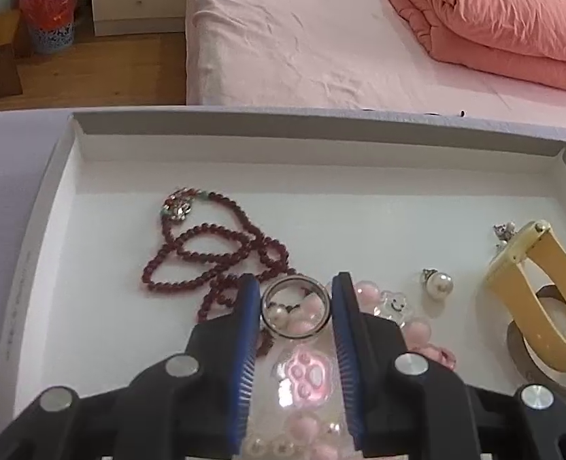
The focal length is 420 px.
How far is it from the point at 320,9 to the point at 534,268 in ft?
3.498

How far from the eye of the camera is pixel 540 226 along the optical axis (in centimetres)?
18.0

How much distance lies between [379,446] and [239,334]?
0.124 feet

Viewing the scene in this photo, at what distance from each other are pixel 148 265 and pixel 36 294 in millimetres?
53

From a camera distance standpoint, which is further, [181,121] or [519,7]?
[519,7]

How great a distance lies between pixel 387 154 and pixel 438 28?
946 millimetres

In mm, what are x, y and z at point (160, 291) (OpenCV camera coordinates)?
(-53, 28, 176)

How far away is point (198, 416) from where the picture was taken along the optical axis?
6.8 centimetres

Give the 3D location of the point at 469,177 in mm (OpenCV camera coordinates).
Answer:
(120, -32, 248)

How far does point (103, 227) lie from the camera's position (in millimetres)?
190

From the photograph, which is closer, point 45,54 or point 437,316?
point 437,316

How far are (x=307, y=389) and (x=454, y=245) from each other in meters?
0.123

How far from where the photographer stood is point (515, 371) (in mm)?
173

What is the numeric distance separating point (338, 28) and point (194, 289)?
3.301 ft

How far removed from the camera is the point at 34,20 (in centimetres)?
131.5

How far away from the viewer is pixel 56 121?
0.758 ft

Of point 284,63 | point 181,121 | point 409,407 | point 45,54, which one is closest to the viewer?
point 409,407

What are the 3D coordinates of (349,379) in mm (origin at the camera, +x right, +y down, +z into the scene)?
(13, 31, 82)

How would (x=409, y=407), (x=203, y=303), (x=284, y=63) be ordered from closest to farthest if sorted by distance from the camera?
(x=409, y=407) < (x=203, y=303) < (x=284, y=63)

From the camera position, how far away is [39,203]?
160mm

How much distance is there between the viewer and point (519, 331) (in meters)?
0.176

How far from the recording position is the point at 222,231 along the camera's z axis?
196mm

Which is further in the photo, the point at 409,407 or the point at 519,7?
the point at 519,7
